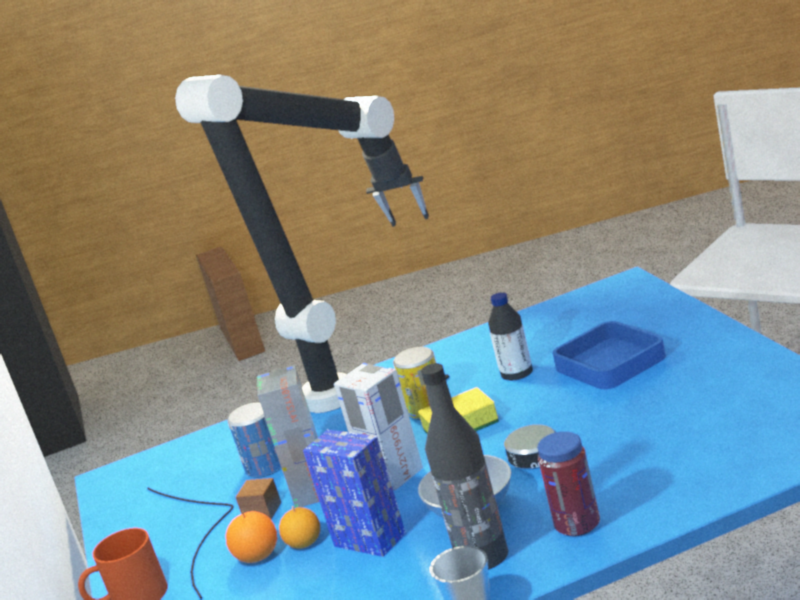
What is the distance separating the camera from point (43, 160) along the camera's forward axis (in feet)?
15.508

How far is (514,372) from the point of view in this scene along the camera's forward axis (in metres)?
2.158

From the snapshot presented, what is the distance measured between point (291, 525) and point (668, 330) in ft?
2.652

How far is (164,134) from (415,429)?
2943 mm

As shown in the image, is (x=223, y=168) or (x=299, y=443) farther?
(x=223, y=168)

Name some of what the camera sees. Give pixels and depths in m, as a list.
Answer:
- can (525, 445): 1.879 m

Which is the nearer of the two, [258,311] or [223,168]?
[223,168]

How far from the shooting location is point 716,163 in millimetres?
4993

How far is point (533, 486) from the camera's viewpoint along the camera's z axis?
183.2 cm

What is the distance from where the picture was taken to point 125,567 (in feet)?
5.772

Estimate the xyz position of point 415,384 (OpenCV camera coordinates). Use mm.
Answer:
(27, 146, 2083)

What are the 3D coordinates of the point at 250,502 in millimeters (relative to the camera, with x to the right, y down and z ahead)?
(-239, 323, 1926)

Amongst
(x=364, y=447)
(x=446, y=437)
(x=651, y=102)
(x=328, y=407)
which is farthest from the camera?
(x=651, y=102)

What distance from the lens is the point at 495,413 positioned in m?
2.032

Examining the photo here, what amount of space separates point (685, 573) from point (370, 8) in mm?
2650

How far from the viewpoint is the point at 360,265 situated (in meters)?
5.006

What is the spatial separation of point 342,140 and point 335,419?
2748 mm

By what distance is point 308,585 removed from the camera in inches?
68.52
